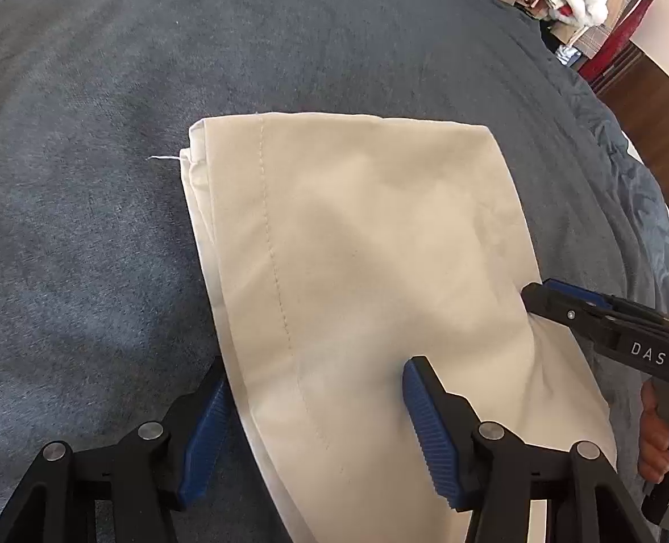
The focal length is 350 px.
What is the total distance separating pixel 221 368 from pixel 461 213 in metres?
0.130

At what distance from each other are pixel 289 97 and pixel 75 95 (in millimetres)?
105

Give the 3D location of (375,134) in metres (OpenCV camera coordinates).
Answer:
(0.018, -0.059, 0.141)

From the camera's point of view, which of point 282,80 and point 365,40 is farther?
point 365,40

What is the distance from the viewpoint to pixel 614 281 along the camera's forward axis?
11.48 inches

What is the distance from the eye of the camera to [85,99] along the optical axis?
0.108 m

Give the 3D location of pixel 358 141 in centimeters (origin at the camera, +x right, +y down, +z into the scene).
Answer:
(1.0, -5.3, 13.6)

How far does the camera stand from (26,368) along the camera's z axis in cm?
6.6

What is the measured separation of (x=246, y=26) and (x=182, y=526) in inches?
9.98

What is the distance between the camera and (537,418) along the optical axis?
0.145 meters

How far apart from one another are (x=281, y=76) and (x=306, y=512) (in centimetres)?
19.4

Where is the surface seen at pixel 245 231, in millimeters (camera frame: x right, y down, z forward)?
(-27, -12, 105)

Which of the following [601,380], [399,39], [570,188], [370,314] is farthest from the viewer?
[570,188]

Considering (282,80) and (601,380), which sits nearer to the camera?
(282,80)

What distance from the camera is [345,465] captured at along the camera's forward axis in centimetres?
9.6

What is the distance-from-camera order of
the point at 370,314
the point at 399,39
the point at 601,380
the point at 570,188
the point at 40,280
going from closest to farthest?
1. the point at 40,280
2. the point at 370,314
3. the point at 601,380
4. the point at 399,39
5. the point at 570,188

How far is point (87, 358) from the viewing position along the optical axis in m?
0.077

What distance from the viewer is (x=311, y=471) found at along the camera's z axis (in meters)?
0.091

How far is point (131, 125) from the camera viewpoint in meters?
0.113

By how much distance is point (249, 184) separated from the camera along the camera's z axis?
109 mm

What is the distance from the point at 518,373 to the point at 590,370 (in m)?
0.089

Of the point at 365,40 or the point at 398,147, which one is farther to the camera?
the point at 365,40

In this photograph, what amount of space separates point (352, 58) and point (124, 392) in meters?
0.236
